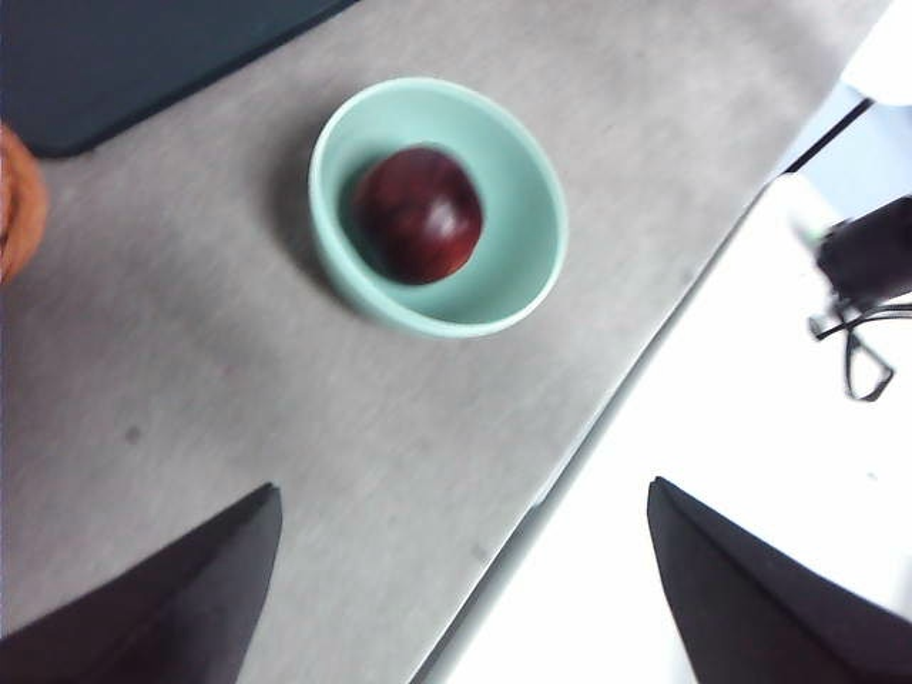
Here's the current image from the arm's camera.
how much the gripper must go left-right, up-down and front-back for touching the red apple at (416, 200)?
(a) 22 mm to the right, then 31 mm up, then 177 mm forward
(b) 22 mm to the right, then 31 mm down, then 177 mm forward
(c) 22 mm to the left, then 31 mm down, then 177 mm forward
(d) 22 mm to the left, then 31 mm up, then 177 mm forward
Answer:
d
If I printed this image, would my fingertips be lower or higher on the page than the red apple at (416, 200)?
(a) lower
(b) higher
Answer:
a
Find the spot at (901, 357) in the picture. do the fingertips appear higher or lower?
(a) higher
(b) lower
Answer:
b
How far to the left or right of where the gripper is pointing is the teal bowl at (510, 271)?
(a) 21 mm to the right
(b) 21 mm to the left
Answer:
a
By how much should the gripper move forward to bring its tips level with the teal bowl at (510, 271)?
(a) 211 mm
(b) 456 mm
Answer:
a
